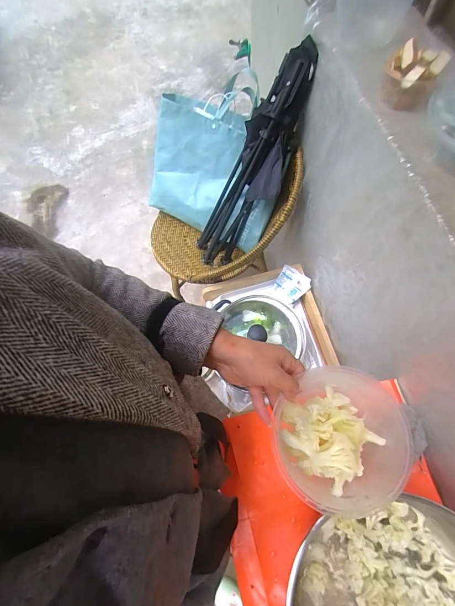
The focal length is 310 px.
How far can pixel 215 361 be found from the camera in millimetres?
380

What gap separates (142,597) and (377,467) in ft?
1.109

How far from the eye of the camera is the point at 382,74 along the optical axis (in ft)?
1.727

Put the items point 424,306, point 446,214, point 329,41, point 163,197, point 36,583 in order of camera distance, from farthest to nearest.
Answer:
point 163,197 > point 329,41 > point 424,306 > point 446,214 > point 36,583

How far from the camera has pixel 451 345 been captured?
0.478 metres

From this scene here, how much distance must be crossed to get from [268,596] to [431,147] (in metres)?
0.810

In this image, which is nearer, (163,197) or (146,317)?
(146,317)

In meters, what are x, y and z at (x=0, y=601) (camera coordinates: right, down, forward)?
(-0.088, 0.116, 0.120)

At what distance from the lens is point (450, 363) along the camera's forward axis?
488 mm

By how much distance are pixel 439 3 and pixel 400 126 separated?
12.80 inches

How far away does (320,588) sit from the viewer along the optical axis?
1.484 ft

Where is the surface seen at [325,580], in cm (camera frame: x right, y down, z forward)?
(14.6, 41.4, 46.3)

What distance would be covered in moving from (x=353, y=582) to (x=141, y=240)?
5.481ft

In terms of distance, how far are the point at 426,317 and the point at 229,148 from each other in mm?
857

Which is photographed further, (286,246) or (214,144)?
(286,246)

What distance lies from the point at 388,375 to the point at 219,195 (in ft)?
2.593

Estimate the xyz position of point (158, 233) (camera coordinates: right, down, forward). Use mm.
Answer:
(-283, -285, 1267)

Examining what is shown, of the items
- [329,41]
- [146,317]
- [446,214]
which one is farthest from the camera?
[329,41]

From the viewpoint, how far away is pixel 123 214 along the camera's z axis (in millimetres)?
1906

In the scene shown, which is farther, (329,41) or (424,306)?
(329,41)

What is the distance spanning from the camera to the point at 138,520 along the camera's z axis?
0.608 feet

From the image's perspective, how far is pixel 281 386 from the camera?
37.2cm

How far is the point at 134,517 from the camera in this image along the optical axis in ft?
0.596
